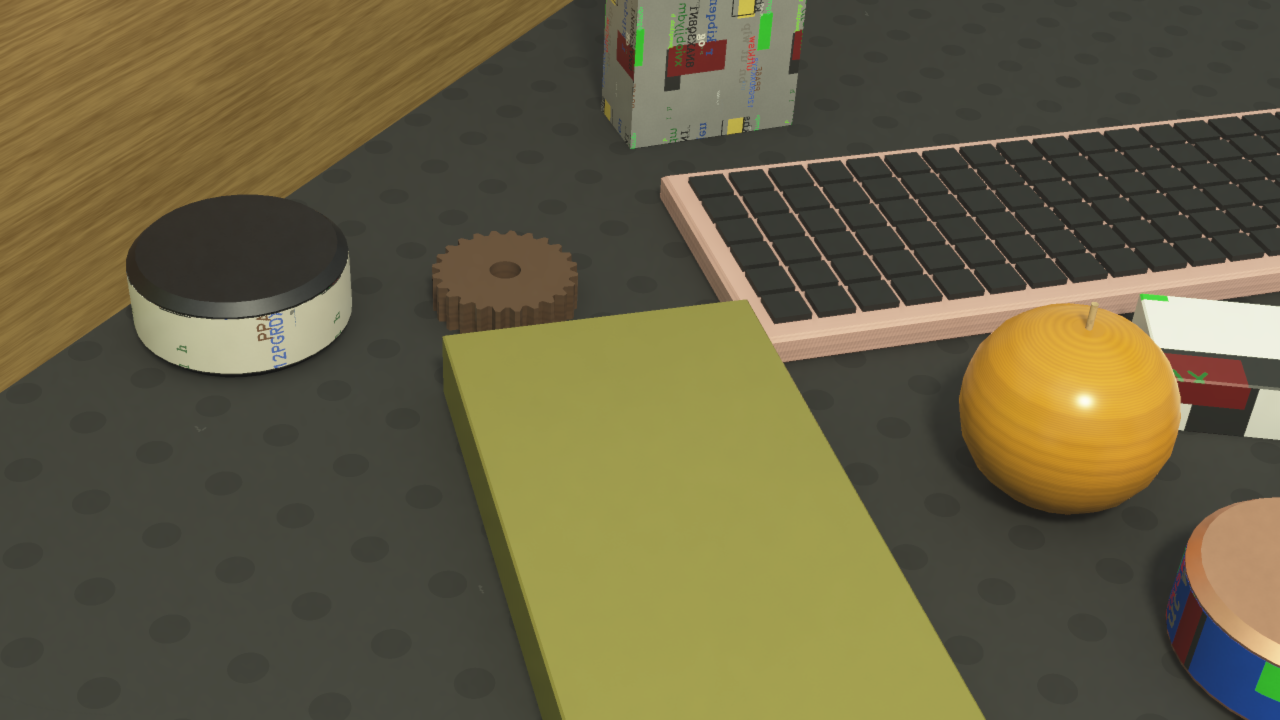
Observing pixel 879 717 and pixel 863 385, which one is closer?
pixel 879 717

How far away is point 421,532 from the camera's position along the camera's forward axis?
0.58 m

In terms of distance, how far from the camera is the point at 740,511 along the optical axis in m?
0.56

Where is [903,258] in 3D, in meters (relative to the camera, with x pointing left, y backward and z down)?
(-0.110, -0.708, -0.043)

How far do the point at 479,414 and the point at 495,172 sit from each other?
0.21 metres

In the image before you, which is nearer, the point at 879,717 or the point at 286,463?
the point at 879,717

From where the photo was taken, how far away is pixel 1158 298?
0.68 meters

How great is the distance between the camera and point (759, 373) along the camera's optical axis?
62.1 centimetres

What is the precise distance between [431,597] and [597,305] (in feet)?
0.59

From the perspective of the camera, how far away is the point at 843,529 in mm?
556

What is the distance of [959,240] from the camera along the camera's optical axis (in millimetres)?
724

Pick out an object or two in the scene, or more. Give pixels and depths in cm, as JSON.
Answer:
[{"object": "gear", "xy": [503, 283], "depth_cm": 68.0}]

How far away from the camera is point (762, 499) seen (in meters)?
0.57

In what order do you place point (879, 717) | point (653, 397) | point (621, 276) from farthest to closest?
1. point (621, 276)
2. point (653, 397)
3. point (879, 717)

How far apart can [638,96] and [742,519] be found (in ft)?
0.96

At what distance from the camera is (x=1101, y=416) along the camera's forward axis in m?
0.56

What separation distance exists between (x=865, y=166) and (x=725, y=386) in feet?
0.64

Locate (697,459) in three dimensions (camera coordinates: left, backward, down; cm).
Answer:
(-2.0, -58.0, 3.4)
